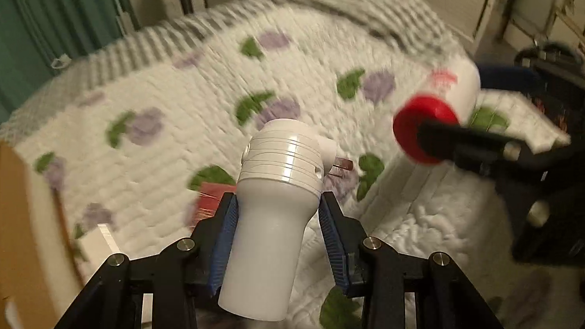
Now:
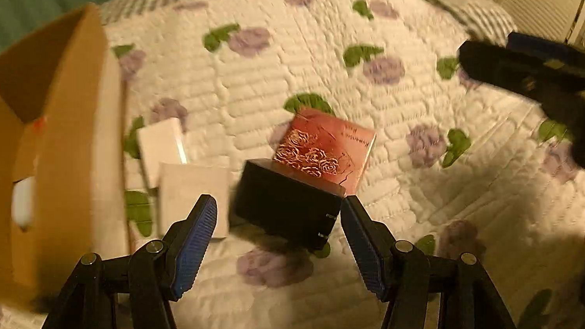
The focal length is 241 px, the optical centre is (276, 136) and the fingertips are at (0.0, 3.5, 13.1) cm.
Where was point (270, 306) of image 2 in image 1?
out of view
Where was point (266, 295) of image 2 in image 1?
out of view
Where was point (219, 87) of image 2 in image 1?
[129, 183]
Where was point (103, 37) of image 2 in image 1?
[21, 162]
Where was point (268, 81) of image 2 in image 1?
[168, 166]
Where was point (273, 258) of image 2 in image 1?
[212, 328]
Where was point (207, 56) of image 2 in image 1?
[113, 153]
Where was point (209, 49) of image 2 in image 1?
[112, 146]
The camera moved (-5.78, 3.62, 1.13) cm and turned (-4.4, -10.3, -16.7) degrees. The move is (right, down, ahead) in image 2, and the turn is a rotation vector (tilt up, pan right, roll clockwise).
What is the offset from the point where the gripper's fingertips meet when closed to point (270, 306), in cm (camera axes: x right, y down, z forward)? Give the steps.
In image 1: out of view, so can't triangulate
Depth ≈ 11.4 cm
Right of the camera ≈ -0.4 cm
Down from the camera ≈ 9.8 cm
From the fingertips = (right, down, depth) − fingertips = (-0.4, 9.8, 11.4) − (0.0, 3.5, 13.1) = (-0.4, 6.3, -1.7) cm
Between the fingers? no
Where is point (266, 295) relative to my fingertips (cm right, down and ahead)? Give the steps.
In image 1: out of view, so can't triangulate
Depth ≈ 12.1 cm
Right of the camera ≈ -0.6 cm
Down from the camera ≈ 9.4 cm
From the fingertips = (right, down, depth) − fingertips = (-0.6, 9.4, 12.1) − (0.0, 3.5, 13.1) = (-0.6, 5.9, -1.0) cm
Between the fingers? no
